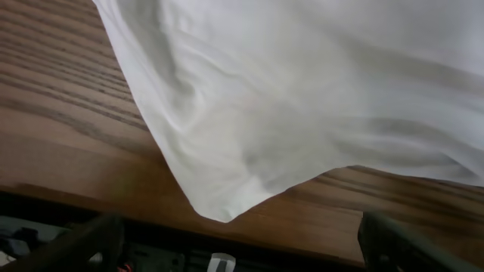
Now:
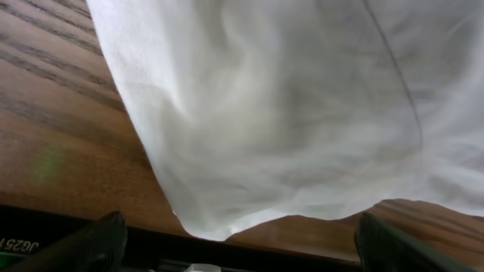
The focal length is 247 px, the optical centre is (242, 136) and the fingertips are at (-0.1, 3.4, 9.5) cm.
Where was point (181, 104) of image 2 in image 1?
[171, 120]
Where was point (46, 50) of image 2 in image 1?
[116, 106]
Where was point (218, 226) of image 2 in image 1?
[220, 212]
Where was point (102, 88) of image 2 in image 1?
[140, 120]
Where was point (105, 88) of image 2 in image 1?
[140, 120]
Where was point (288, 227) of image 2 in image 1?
[281, 217]
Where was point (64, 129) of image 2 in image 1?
[125, 147]
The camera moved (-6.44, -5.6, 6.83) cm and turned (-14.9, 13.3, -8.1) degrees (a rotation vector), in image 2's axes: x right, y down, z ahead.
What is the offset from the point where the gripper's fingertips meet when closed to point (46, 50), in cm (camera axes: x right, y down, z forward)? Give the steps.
Same point in image 1: (116, 106)
Lens distortion: small
Corrected for the turn = (116, 106) rotated by (14.9, -13.3, 8.1) degrees = (28, -3)
Parallax in y = -3 - 50 = -53 px
Pixels from centre = -3 - 136 = -139 px
Depth = (focal length * move down - pixels from centre * move ahead) / parallax = (247 * (-5.6) - (-139) * 6.83) / (-53) = (-1383.2 - (-949.37)) / (-53) = -433.83 / (-53) = 8.2 cm
Right of the camera: about -6.7 cm
Down from the camera: about -2.9 cm
Offset = (right, down, depth) - fingertips = (-6.7, -2.9, 8.2) - (-0.1, 3.4, 9.5) = (-6.6, -6.3, -1.3) cm
Between the fingers? no
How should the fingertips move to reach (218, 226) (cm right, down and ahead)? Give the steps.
Same point in image 1: (220, 212)
Lens distortion: small
Corrected for the turn = (220, 212) rotated by (14.9, -13.3, 8.1) degrees = (156, 140)
Parallax in y = 140 - 226 = -86 px
Pixels from centre = 140 - 136 = 4 px
Depth = (focal length * move down - pixels from centre * move ahead) / parallax = (247 * (-5.6) - 4 * 6.83) / (-86) = (-1383.2 - 27.32) / (-86) = -1410.52 / (-86) = 16.4 cm
Right of the camera = (x - centre x) * depth / focal length = (218 - 242) * 16.4 / 247 = -1.6 cm
Down from the camera = (y - centre y) * depth / focal length = (226 - 136) * 16.4 / 247 = 6.0 cm
Offset = (right, down, depth) - fingertips = (-1.6, 6.0, 16.4) - (-0.1, 3.4, 9.5) = (-1.5, 2.6, 6.9) cm
Between the fingers? no
